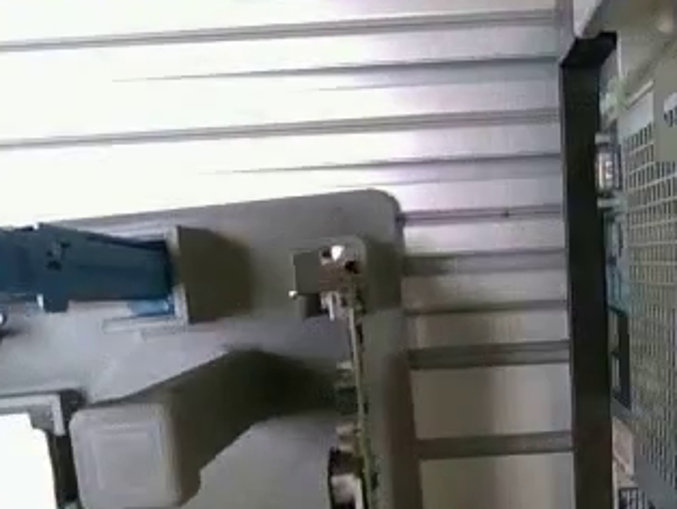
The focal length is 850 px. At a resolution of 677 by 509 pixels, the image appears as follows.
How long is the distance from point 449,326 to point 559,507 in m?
0.093

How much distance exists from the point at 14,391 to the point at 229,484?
0.324ft

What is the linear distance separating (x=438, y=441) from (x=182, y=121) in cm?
17.3

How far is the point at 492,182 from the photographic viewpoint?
359 millimetres

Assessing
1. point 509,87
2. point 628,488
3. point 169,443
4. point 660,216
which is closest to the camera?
point 169,443

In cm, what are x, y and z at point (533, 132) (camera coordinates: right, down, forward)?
(8.2, -5.1, 35.6)

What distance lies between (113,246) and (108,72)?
123 millimetres

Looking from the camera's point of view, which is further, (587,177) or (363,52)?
(363,52)

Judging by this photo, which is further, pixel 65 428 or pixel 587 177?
pixel 65 428

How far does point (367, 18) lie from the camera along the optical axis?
0.366 meters

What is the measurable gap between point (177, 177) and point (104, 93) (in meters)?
0.046

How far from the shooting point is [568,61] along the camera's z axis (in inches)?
12.99

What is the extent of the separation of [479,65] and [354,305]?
12.5cm

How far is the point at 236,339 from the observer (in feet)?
1.191

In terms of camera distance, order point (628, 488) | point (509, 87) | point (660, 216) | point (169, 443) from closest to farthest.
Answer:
point (169, 443) < point (660, 216) < point (628, 488) < point (509, 87)

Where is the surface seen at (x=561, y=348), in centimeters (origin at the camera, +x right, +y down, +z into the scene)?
(9.6, 4.0, 35.4)

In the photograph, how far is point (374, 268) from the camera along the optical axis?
0.356 meters

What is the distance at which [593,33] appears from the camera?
0.295m

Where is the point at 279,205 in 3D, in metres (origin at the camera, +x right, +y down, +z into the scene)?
(-0.023, -0.019, 0.363)

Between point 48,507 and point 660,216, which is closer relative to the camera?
point 660,216

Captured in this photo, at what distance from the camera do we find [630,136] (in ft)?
0.926

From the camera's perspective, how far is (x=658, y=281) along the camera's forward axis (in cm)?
25.1

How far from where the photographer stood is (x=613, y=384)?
32.4cm
